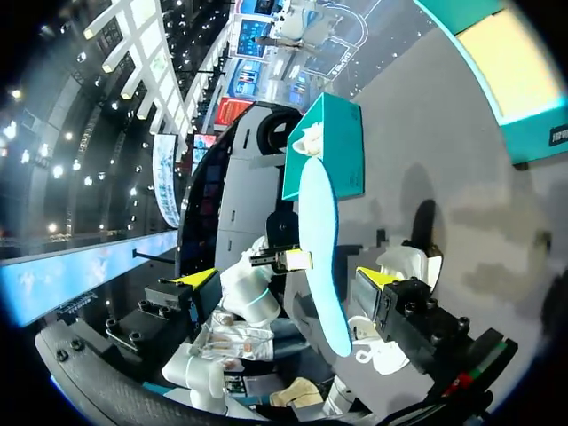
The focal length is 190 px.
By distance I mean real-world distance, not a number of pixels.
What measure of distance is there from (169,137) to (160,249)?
3951 mm

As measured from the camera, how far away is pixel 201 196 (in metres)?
2.54

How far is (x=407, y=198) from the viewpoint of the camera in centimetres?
34.9

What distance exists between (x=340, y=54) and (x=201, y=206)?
3879mm

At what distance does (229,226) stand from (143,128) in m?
5.21

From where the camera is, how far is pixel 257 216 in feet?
8.91

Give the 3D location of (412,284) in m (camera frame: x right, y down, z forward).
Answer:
(0.057, 0.037, 0.067)

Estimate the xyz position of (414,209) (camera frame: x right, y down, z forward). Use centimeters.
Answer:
(26.3, 1.1, 32.6)

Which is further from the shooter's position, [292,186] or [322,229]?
[292,186]

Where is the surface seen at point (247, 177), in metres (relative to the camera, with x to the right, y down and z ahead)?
(-0.597, -0.403, 2.697)

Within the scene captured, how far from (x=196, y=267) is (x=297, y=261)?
2.77 m

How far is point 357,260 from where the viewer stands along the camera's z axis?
1.616ft

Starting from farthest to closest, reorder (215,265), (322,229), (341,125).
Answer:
(215,265) → (341,125) → (322,229)

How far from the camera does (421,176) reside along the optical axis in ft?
1.03

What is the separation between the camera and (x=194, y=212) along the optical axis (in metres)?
2.51

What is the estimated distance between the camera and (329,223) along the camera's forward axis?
18.9cm

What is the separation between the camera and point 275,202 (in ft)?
9.22

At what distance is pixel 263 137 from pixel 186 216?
5.402 feet

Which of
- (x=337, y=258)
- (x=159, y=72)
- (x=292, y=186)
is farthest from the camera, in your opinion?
(x=159, y=72)

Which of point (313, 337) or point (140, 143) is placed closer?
point (313, 337)

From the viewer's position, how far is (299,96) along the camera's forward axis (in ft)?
15.61

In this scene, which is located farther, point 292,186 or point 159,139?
point 159,139

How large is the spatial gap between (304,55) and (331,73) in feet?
5.71
